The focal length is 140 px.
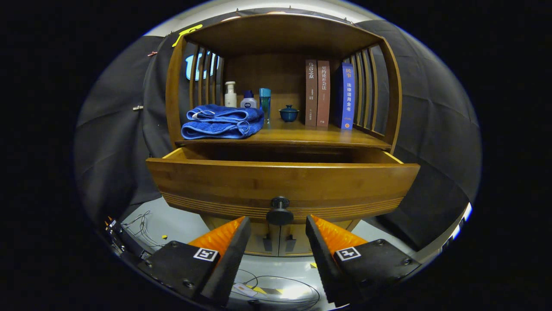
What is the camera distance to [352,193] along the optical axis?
0.173 meters

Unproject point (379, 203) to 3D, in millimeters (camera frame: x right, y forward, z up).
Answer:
(170, 183, -82)

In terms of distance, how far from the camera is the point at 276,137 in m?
0.290

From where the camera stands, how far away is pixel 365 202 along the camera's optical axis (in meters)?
0.181

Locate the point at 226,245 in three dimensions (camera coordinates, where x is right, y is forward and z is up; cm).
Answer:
(-3.9, 8.2, -7.2)

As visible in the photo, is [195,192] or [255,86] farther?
[255,86]

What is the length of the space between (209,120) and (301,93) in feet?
1.381

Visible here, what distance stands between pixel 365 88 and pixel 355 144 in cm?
26.1

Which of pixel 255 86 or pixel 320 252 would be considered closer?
pixel 320 252

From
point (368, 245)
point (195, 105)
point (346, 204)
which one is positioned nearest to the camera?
point (368, 245)

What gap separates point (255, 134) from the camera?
312 millimetres

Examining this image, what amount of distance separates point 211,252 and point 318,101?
462mm

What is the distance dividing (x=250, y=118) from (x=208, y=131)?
3.87 inches

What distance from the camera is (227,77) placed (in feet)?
1.628

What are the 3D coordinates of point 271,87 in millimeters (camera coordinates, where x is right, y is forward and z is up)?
(-30, 521, 357)

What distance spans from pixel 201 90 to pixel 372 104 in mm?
526

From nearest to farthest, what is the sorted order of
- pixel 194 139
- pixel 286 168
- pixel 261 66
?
pixel 286 168
pixel 194 139
pixel 261 66

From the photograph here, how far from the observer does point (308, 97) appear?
38.8cm

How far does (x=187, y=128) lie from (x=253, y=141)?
0.550 ft

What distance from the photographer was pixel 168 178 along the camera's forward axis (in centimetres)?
17.5

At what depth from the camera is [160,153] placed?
3.168 ft

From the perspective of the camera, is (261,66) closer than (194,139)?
No

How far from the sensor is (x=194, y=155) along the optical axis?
323 mm
